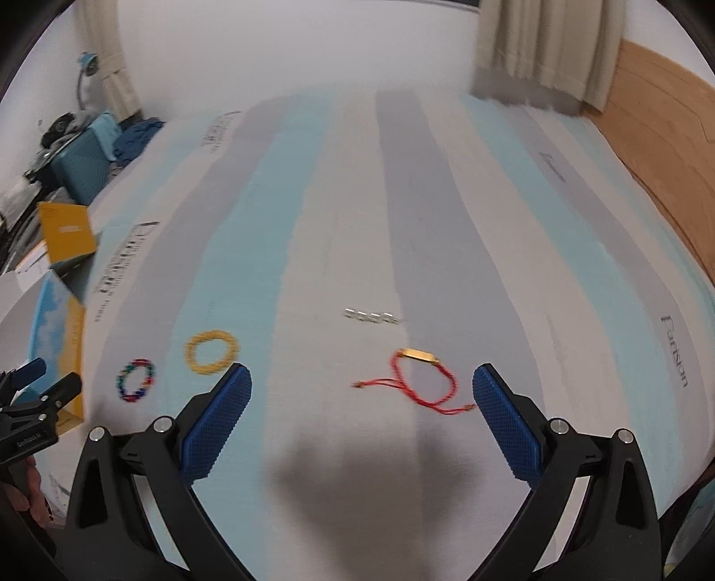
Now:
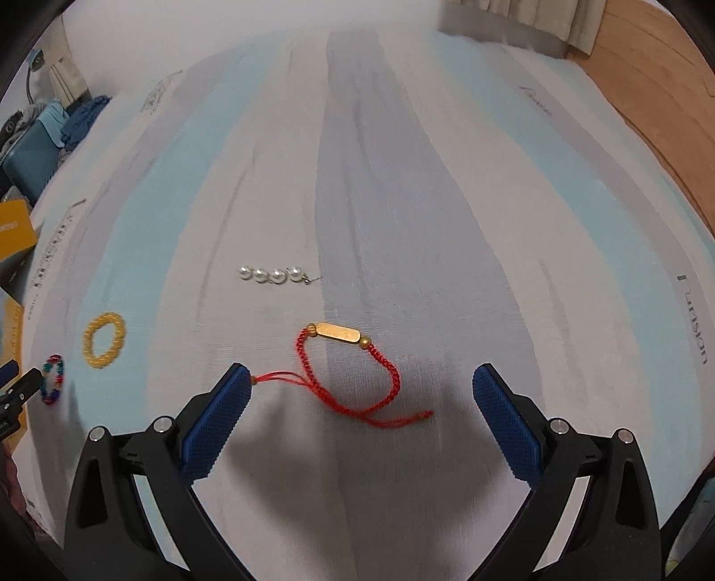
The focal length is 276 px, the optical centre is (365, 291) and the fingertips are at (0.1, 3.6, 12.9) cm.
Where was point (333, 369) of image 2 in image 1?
[416, 377]
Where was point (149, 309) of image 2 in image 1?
[264, 332]
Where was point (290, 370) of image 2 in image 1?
[387, 377]
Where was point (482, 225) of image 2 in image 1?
[506, 286]
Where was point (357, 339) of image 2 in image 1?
[431, 359]
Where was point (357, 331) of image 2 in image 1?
[431, 354]
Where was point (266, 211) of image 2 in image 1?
[357, 267]
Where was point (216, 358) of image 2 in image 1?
[331, 370]
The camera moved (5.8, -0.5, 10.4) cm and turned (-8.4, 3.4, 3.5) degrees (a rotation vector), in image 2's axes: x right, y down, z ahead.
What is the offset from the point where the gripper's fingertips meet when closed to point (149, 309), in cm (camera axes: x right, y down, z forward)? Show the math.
Match in image 1: (264, 332)
Lens distortion: too large to triangulate
Depth by eye ~ 18.6 cm
Right of the camera ~ -18.8 cm
Down from the camera ~ 1.6 cm
From the fingertips = (right, down, depth) - fingertips = (-18.8, 1.6, 18.6) - (0.1, 3.6, 12.9) = (-18.9, -2.0, 5.7) cm
Would closing now pinch that exact spot? no
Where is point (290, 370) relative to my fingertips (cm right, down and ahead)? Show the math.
Match in image 1: (387, 377)
Lens distortion: too large to triangulate
Depth by eye ~ 16.6 cm
Right of the camera ~ -4.8 cm
Down from the camera ~ 5.0 cm
From the fingertips = (right, down, depth) - fingertips = (-4.8, 5.0, 16.6) - (0.1, 3.6, 12.9) = (-4.9, 1.4, 3.7) cm
Would closing now pinch that exact spot? no
